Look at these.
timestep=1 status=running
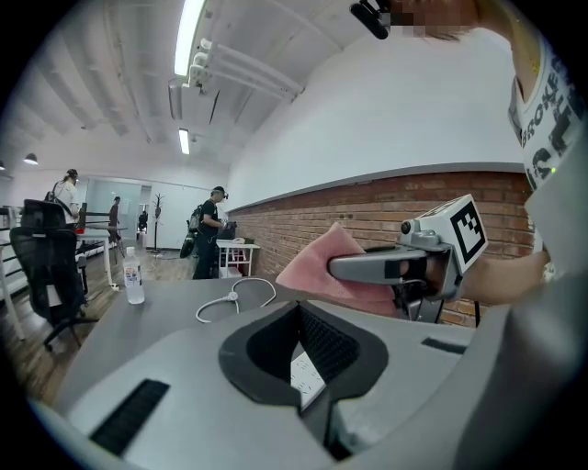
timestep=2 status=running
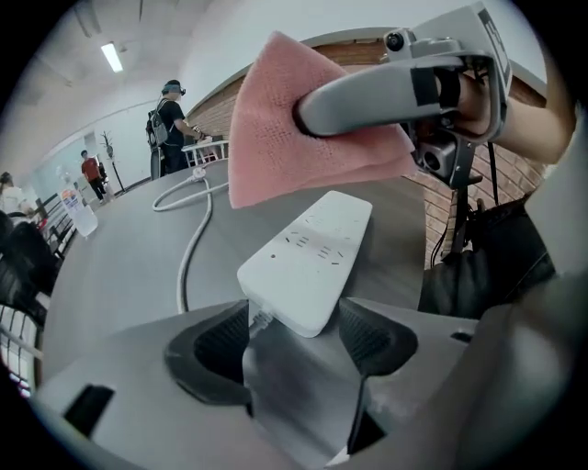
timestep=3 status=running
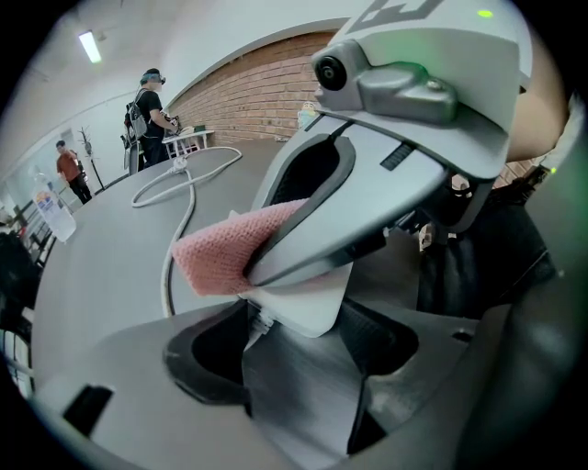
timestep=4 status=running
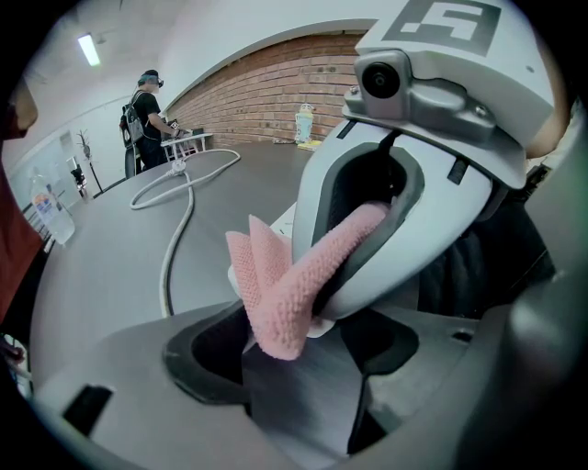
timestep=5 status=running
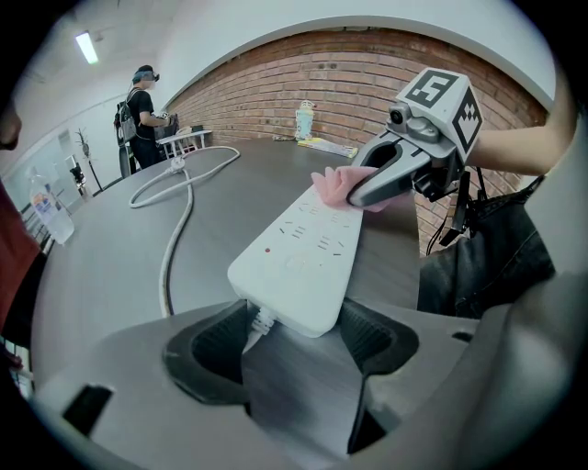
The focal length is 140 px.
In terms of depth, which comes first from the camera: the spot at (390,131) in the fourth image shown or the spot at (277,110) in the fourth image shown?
spot at (390,131) in the fourth image shown

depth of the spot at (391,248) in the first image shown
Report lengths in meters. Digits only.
0.16

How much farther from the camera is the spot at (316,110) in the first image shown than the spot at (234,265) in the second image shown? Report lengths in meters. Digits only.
0.95

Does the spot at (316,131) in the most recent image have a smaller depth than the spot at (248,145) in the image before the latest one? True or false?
false

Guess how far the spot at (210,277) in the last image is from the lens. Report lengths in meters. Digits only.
0.12

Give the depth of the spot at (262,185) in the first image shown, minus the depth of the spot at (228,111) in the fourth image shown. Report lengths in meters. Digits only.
0.92

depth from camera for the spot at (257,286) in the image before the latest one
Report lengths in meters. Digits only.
0.09

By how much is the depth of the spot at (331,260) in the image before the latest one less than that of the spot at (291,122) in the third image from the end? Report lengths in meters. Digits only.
0.73

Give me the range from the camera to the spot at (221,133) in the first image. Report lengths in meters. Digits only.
2.73

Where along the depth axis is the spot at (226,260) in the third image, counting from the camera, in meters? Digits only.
0.08

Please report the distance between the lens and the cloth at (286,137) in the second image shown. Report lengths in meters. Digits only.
0.08

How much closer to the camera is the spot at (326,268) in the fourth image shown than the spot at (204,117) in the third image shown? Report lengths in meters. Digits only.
1.29

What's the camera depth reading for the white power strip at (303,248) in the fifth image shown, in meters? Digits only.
0.12

